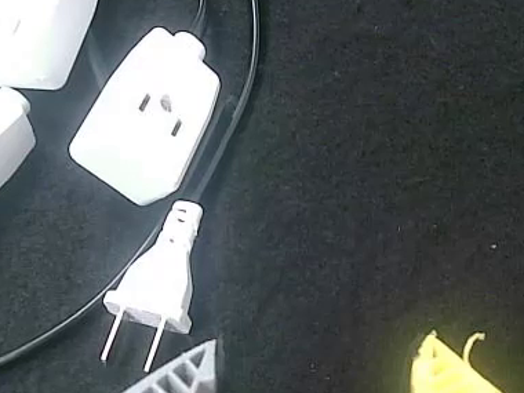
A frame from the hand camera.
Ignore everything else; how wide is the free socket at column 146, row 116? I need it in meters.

Approximately 0.032 m.

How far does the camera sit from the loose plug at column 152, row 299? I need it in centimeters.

Approximately 17.3 cm.

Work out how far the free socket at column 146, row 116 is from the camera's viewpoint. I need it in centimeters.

Approximately 18.4 cm.

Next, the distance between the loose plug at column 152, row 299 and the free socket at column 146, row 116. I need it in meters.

Approximately 0.054 m.

